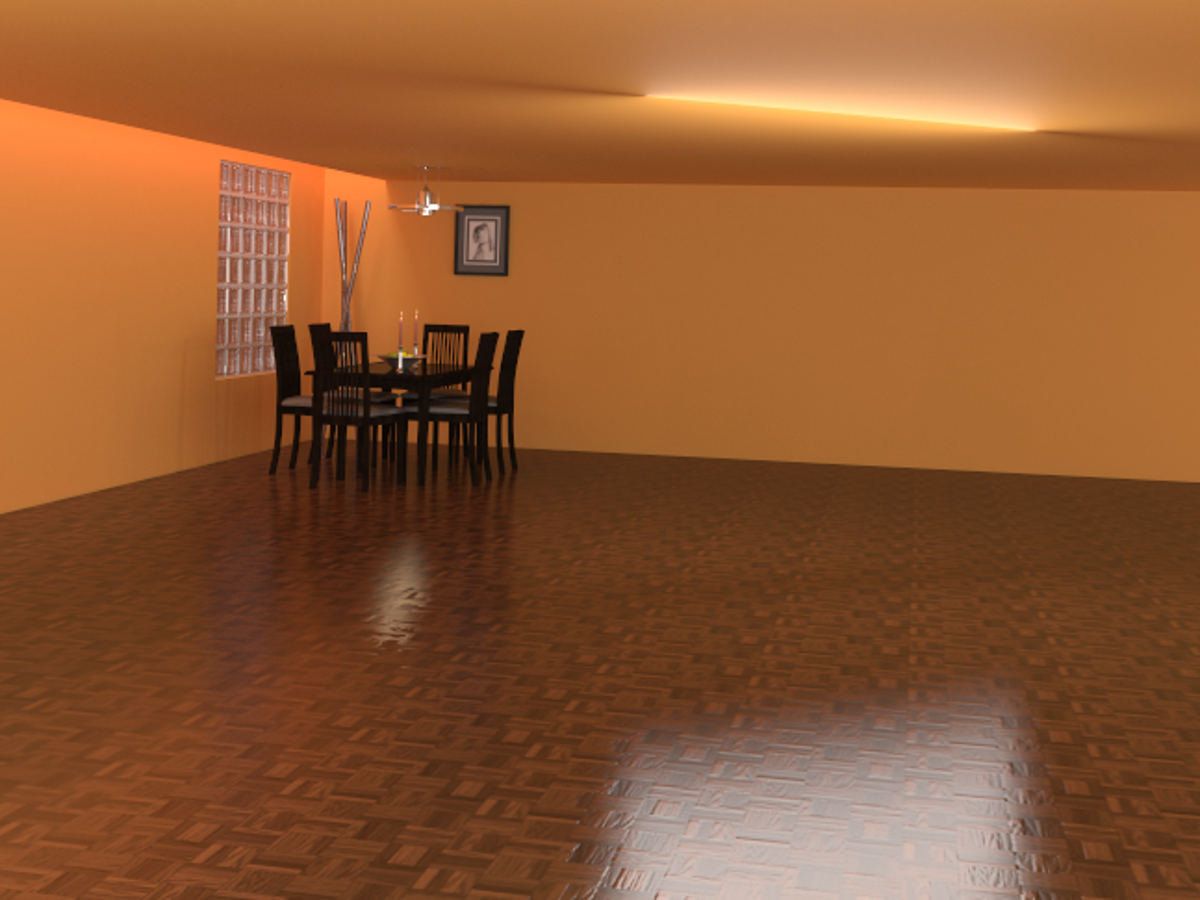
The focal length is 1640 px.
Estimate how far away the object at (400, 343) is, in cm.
880.9
